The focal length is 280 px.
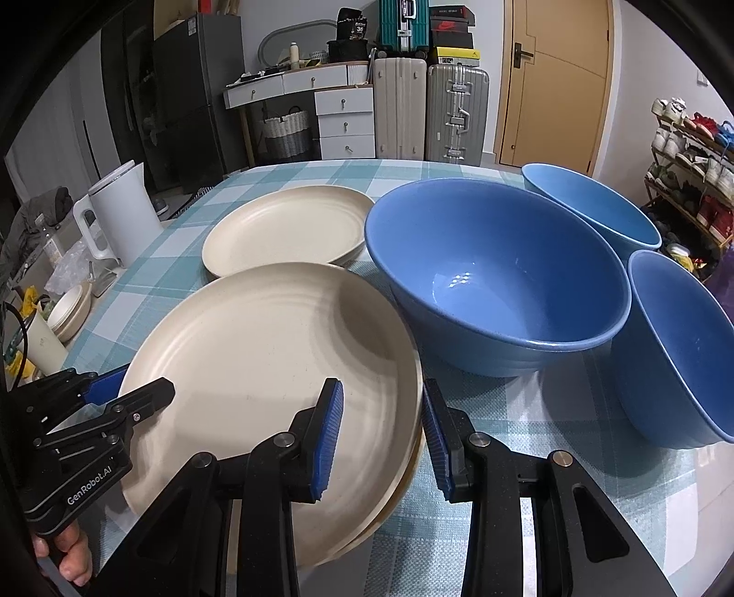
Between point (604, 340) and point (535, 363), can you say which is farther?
point (535, 363)

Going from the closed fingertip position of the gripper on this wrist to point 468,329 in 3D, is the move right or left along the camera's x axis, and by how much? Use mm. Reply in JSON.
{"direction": "right", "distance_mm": 32}

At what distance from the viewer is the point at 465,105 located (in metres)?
1.202

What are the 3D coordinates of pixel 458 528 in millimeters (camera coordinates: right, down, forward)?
(42, 114, 115)

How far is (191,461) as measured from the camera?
0.200 feet

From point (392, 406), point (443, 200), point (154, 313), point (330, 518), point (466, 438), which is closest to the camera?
point (466, 438)

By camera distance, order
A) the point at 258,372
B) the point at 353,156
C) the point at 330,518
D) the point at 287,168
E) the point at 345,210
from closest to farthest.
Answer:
the point at 330,518
the point at 258,372
the point at 345,210
the point at 287,168
the point at 353,156

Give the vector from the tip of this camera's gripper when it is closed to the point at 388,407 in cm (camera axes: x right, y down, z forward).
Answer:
(0.3, 1.0, 1.1)

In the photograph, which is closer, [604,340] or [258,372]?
[604,340]

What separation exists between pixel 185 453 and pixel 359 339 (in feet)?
0.436

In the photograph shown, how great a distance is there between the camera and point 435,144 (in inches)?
56.48

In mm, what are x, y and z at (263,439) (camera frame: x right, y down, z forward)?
(-64, 67, 134)

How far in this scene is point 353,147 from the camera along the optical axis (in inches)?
60.27

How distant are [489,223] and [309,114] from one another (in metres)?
1.909

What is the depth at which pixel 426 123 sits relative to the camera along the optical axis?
1364 millimetres

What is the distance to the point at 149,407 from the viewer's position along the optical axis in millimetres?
120

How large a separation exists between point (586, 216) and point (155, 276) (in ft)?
1.512

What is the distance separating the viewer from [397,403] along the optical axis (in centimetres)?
13.9

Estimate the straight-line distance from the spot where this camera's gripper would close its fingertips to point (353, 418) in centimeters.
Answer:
2.5

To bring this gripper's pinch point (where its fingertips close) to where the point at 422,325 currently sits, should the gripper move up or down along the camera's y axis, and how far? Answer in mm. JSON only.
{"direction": "up", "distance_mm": 33}

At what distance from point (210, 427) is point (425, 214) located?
0.206 m

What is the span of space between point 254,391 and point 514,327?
0.617 feet

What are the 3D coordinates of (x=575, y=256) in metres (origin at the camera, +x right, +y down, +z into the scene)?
(0.147, -0.046, 0.170)

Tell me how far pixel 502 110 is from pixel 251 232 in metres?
2.188

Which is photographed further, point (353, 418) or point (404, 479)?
point (353, 418)

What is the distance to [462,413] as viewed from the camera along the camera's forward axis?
93 mm

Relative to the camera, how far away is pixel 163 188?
5.997 ft
